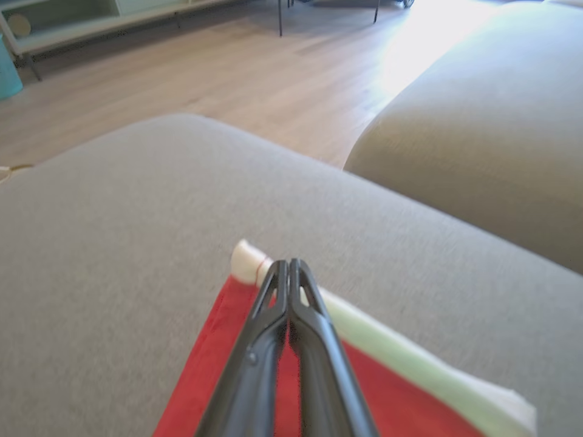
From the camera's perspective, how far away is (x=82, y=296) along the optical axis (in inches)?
8.80

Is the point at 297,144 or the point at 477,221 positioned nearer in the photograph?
the point at 477,221

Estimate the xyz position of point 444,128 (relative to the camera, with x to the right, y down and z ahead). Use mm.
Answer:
(230, -134, 458)

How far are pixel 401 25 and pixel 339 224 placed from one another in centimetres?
233.7

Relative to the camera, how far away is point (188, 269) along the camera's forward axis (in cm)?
24.0

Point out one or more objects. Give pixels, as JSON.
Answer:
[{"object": "red cloth", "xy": [210, 376]}]

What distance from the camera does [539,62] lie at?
621 millimetres

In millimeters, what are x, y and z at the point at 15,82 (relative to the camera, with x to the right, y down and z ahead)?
(-1414, -698, 1457)

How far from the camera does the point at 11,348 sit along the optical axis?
197 millimetres

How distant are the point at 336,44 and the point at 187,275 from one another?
1948 millimetres

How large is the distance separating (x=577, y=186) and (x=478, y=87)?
0.825 feet

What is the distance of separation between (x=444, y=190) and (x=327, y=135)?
0.754m

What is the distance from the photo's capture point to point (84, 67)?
1659 mm

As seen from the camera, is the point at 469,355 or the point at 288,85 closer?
the point at 469,355

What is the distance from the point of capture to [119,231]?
0.270 metres

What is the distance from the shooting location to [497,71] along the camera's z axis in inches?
23.14

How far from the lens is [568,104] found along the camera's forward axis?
0.499m

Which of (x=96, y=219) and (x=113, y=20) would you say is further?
(x=113, y=20)
